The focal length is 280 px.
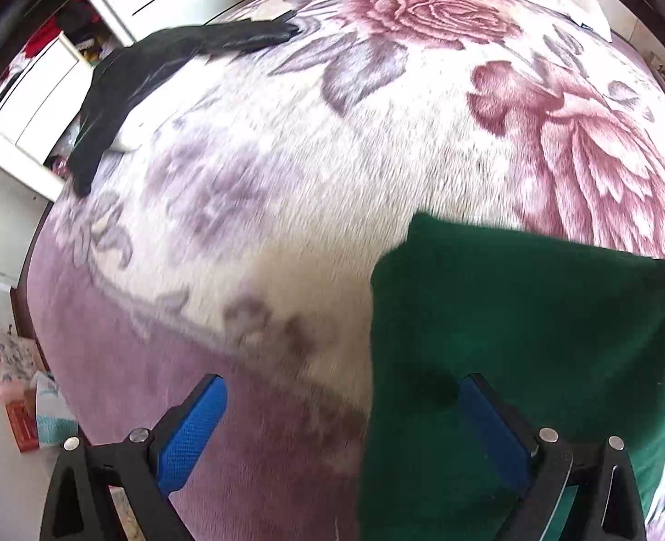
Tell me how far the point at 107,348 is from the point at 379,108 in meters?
0.42

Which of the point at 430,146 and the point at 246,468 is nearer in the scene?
the point at 246,468

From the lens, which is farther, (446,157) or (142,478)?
(446,157)

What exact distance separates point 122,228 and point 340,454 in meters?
0.37

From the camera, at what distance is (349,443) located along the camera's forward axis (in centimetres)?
18.1

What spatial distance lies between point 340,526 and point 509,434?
0.612 ft

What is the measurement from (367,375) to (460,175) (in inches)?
7.76

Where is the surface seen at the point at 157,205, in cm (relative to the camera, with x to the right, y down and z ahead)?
(-21.4, -8.4, 29.2)

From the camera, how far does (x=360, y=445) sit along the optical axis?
7.06 inches

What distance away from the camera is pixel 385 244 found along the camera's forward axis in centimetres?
22.6

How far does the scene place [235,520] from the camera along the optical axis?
16.6cm

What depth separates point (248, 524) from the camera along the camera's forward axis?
16.4cm

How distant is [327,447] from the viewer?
0.599 ft

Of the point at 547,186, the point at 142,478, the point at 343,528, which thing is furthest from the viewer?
the point at 547,186

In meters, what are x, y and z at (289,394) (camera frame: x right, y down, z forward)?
(-0.034, 0.095, 0.200)

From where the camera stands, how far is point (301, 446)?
18.6cm

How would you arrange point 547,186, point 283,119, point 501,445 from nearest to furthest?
point 501,445 → point 547,186 → point 283,119

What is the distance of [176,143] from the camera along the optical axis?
320mm

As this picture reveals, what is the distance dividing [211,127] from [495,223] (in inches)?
13.74

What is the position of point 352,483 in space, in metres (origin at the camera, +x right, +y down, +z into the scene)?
(0.014, 0.161, 0.170)

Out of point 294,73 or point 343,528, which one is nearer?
point 343,528

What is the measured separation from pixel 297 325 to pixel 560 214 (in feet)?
0.89

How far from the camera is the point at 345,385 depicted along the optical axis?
0.644ft
